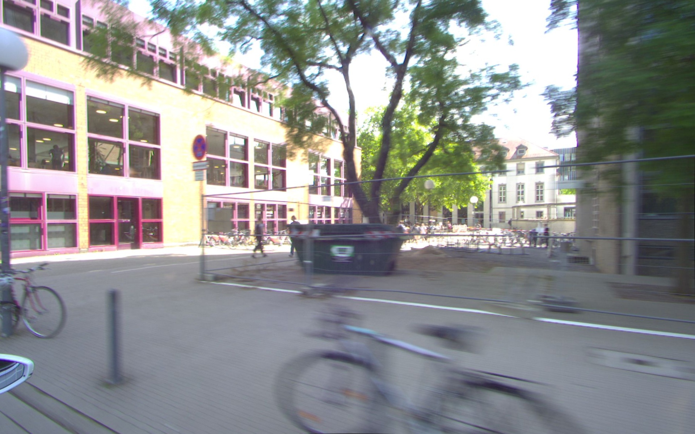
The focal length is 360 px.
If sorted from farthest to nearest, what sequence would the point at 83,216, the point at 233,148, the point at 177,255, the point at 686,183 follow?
the point at 233,148, the point at 83,216, the point at 177,255, the point at 686,183

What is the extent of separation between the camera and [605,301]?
5.75m

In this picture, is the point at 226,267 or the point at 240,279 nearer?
the point at 240,279

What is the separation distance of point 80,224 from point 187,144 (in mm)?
7266

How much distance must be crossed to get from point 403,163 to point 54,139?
26.2m

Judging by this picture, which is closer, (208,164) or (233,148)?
(208,164)

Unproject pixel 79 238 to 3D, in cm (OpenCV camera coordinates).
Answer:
(-1267, 67, 1679)

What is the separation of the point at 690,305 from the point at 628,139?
9.30 feet

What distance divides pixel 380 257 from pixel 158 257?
1224cm

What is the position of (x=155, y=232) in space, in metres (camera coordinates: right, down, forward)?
(-12.58, 0.52, 23.21)

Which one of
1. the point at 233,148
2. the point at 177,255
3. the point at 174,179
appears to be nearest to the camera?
the point at 177,255

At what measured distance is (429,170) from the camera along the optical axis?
828 inches

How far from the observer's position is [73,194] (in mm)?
16637

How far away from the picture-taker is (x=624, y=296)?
20.8ft

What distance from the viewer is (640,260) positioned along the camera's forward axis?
10.7 metres

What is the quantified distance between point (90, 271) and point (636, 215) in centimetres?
1627

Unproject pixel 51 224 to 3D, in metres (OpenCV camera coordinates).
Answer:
(-13.39, 0.03, 16.07)

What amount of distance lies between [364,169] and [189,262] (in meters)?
33.9

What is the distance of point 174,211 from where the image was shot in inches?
820

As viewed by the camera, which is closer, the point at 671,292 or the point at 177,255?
the point at 671,292

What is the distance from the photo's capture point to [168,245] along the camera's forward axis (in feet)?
67.5

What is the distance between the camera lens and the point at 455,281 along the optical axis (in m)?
7.73

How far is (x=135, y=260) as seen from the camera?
13.5 metres
